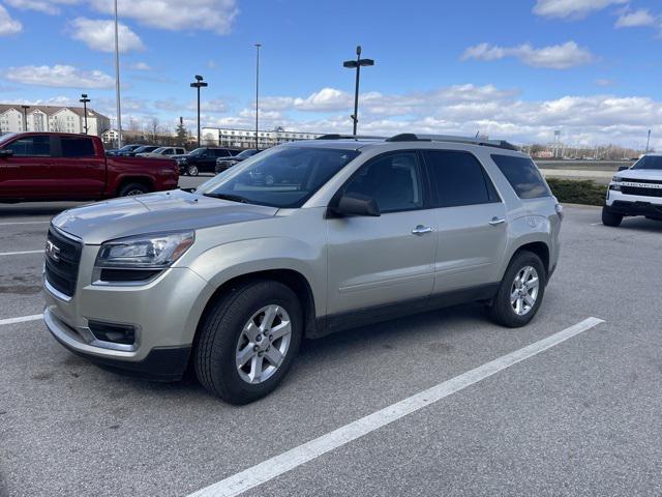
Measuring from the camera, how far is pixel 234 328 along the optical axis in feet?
11.0

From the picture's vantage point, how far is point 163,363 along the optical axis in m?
3.24

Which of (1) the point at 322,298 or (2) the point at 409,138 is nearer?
(1) the point at 322,298

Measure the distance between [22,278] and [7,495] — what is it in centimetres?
456

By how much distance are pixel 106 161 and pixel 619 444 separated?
11756 mm

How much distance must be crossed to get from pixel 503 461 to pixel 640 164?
43.2 feet

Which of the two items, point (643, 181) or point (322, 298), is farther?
point (643, 181)

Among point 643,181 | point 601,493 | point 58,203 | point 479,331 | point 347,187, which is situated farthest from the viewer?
point 58,203

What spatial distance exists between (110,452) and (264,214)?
5.45 ft

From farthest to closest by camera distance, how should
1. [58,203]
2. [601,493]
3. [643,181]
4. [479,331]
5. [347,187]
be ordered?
[58,203] → [643,181] → [479,331] → [347,187] → [601,493]

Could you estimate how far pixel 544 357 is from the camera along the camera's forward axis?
4594mm

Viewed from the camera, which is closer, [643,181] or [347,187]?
[347,187]

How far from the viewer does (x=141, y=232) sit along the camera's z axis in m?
3.25

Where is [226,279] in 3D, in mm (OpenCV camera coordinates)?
(-626, 182, 3285)

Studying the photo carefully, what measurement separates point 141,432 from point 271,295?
109cm

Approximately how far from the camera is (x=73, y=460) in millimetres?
2871

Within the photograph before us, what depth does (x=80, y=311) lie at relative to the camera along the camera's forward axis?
3291 mm

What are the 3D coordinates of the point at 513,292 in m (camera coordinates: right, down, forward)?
(1.76, 0.42, 5.30)

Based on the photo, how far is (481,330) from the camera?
5250 millimetres

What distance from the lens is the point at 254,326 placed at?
3.51 metres

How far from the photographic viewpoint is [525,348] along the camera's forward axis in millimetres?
4809

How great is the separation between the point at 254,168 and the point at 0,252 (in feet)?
17.4

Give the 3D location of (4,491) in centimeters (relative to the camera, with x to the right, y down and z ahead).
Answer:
(-154, 114, 260)
